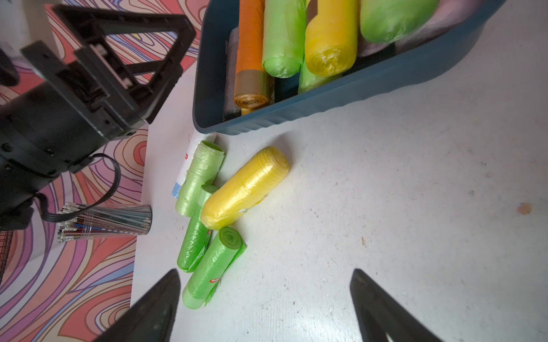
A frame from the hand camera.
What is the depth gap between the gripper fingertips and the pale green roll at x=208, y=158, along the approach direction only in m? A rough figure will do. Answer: 0.26 m
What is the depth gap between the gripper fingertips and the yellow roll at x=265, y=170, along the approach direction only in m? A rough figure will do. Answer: 0.16 m
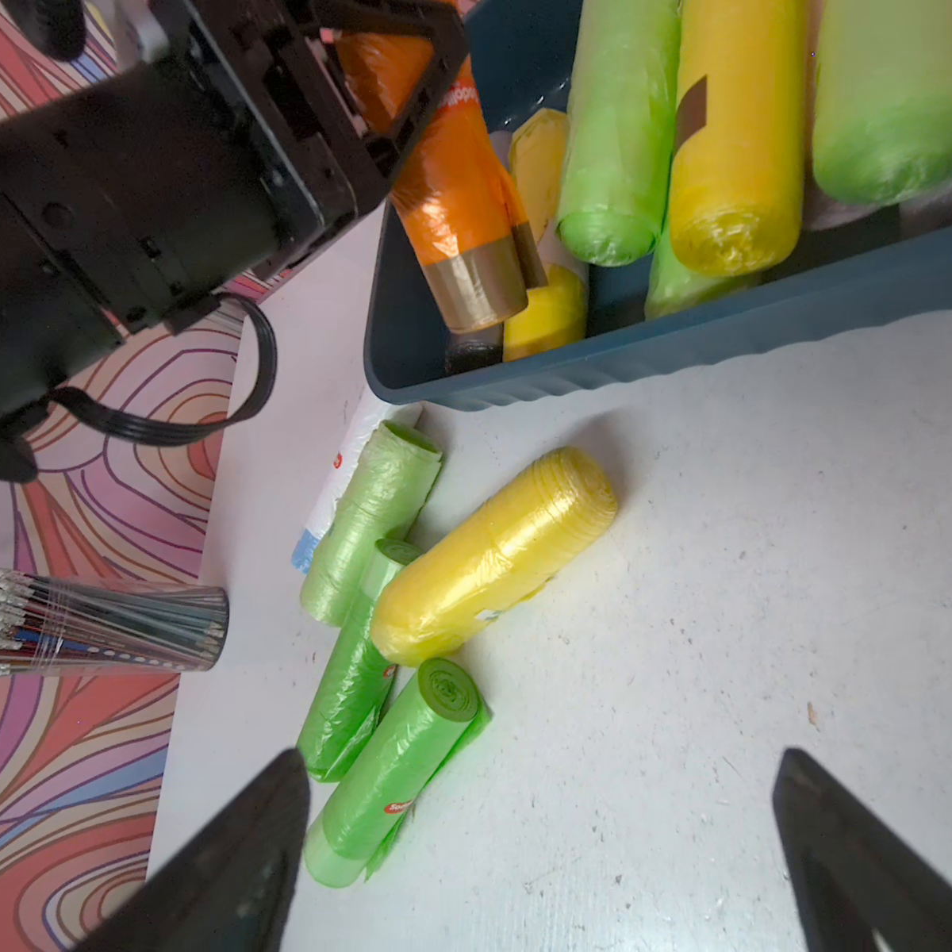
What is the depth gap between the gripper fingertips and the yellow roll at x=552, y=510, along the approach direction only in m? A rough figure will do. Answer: 0.16 m
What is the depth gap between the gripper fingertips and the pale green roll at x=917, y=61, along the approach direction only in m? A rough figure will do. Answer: 0.12 m
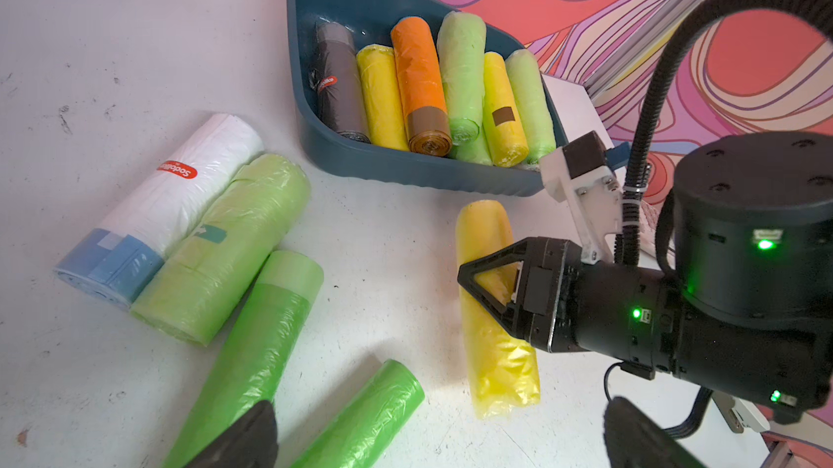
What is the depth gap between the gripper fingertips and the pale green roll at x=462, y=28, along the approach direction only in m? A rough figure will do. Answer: 0.39 m
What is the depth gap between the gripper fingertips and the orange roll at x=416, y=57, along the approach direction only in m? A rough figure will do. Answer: 0.34 m
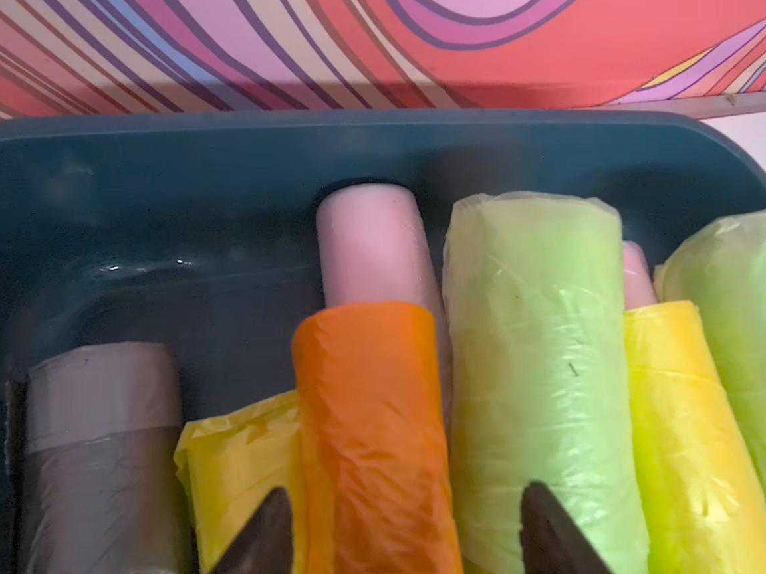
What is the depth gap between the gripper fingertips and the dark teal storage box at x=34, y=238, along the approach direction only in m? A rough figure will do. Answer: 0.09 m
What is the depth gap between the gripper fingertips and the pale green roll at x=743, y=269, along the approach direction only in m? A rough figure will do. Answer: 0.08 m
